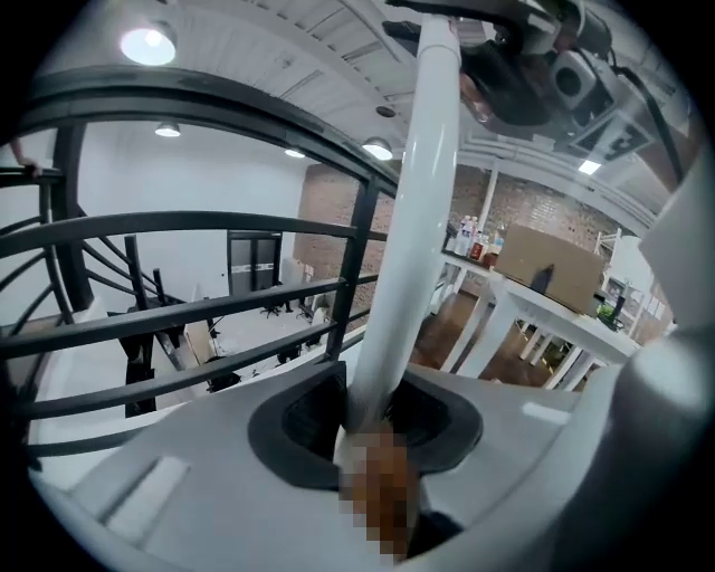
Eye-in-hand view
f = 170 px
[request] Less than 10 m between the lens and the surface at x=259, y=193? True or false?
[reply] true
[request] Is the distance from the camera to the surface at x=227, y=286 greater than the distance to the surface at x=458, y=178? True or false?
[reply] true
[request] What's the depth of the surface at x=285, y=182 in this frame? Answer in a sentence.
[reply] The surface at x=285, y=182 lies at roughly 4.97 m from the camera.
[request] Which one is farther, camera-wise: the surface at x=483, y=343 or the surface at x=266, y=264? Answer in a sentence.
[reply] Of the surface at x=483, y=343 and the surface at x=266, y=264, the one sitting further away is the surface at x=266, y=264.
[request] Let me check the distance from the surface at x=285, y=182 to the surface at x=227, y=286. Answer in a sentence.
[reply] The actual distance between the surface at x=285, y=182 and the surface at x=227, y=286 is close to 4.02 m.
[request] The surface at x=284, y=277: less than 4 m from camera? True or false?
[reply] false
